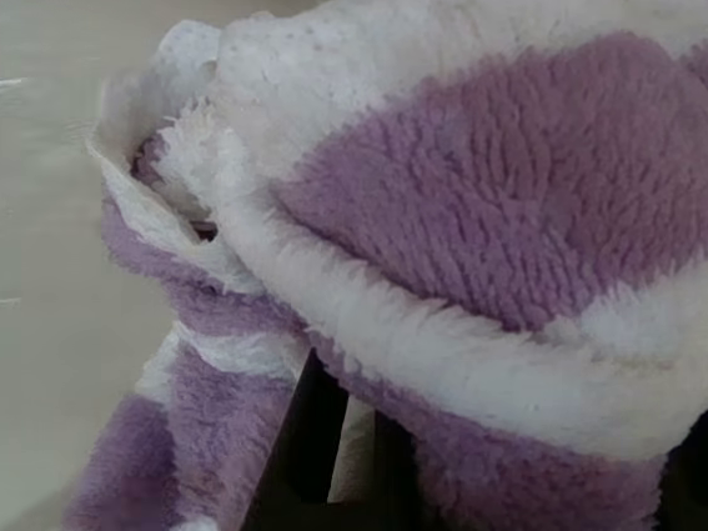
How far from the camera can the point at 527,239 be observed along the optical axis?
3.16 inches

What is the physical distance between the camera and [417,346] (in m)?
0.08

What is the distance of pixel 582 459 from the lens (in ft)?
0.26

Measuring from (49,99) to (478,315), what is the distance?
139 millimetres

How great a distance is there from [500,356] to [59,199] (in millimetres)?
136

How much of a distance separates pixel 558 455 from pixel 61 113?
147 mm

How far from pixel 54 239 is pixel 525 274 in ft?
0.45

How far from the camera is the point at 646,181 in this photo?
8.2cm

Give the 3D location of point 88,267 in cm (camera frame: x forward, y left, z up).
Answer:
(18.7, 5.9, -0.1)

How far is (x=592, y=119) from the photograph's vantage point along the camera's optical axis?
0.08 metres

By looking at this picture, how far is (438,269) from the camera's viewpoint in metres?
0.08

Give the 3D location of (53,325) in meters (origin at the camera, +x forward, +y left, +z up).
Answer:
(0.186, 0.066, -0.014)

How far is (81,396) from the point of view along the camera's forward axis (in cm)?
18.3

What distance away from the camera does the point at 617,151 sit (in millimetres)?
82

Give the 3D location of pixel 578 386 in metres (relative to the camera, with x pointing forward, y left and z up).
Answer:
(0.078, -0.022, -0.012)

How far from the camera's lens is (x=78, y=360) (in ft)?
0.61

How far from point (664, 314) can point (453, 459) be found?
0.087ft

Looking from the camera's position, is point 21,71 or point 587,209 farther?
point 21,71

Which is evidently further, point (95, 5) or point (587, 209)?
point (95, 5)

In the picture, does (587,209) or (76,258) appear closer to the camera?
(587,209)
